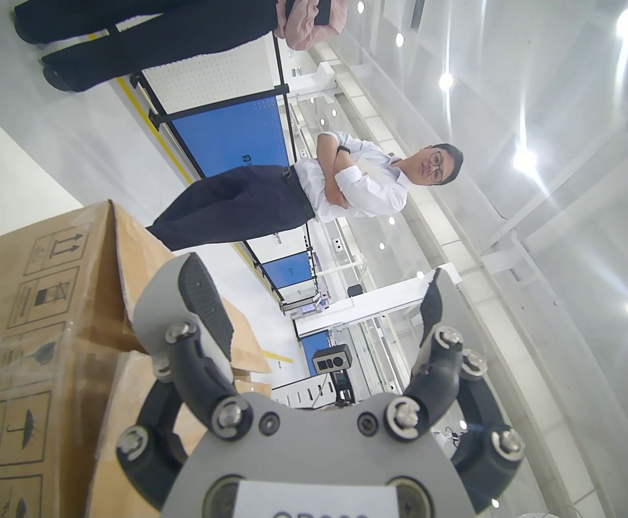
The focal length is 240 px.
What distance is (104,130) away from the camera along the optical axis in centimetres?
127.9

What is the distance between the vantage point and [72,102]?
1.070 meters

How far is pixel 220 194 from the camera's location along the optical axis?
45.15 inches

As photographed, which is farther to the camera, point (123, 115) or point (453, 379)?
point (123, 115)

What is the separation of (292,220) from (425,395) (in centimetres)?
113.0

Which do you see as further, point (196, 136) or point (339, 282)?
point (339, 282)

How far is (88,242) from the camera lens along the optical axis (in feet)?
0.503

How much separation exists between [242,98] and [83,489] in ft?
7.997

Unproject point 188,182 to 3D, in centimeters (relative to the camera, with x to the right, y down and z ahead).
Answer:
(-134.5, -78.6, 233.8)

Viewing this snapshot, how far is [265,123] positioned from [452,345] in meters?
2.549

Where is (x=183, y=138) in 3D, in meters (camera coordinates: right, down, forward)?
(-1.307, -1.150, 2.167)

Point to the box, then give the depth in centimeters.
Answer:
[64, 295], 13.4 centimeters

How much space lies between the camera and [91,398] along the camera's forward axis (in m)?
0.119

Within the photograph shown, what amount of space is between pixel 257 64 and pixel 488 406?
7.799 feet

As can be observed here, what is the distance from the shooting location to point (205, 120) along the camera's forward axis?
2.040 metres

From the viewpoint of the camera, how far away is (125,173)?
1383 millimetres

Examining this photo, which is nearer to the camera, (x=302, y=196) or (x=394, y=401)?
(x=394, y=401)

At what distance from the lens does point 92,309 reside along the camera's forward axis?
0.136 m
